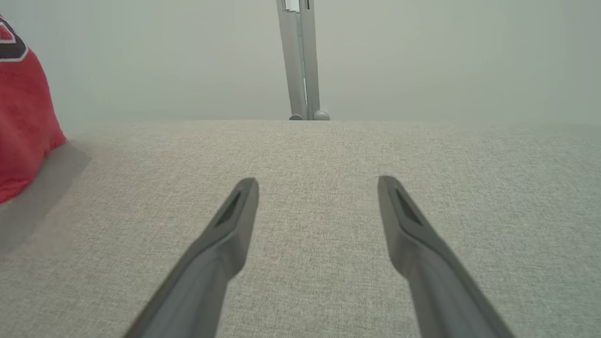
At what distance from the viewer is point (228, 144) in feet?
1.193

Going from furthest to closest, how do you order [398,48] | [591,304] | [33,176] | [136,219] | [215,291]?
1. [398,48]
2. [33,176]
3. [136,219]
4. [591,304]
5. [215,291]

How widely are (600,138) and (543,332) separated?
0.298 metres

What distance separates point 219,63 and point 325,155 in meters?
0.497

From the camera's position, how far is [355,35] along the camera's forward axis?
623 mm

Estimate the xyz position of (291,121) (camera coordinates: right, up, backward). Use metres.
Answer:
(-0.012, 0.067, -0.431)

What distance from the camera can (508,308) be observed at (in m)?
0.173

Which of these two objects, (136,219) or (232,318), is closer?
(232,318)

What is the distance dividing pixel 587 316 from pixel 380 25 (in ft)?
1.901

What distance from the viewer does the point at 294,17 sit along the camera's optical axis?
2.037 feet

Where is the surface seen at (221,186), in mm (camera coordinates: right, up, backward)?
(-75, -17, -287)

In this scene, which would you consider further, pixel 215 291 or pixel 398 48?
pixel 398 48

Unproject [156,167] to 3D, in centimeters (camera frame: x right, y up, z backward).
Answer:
(-15.7, 0.1, -32.8)

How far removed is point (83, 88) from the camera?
32.14 inches

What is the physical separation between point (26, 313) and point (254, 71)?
0.600m

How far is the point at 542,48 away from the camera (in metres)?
0.562

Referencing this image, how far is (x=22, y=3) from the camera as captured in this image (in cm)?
70.2

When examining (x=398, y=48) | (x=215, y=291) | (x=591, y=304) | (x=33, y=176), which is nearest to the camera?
(x=215, y=291)

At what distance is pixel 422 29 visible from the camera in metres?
0.589

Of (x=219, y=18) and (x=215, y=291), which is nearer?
(x=215, y=291)

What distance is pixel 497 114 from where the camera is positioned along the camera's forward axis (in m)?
0.655

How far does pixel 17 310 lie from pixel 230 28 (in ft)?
1.989

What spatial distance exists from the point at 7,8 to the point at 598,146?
119.8cm
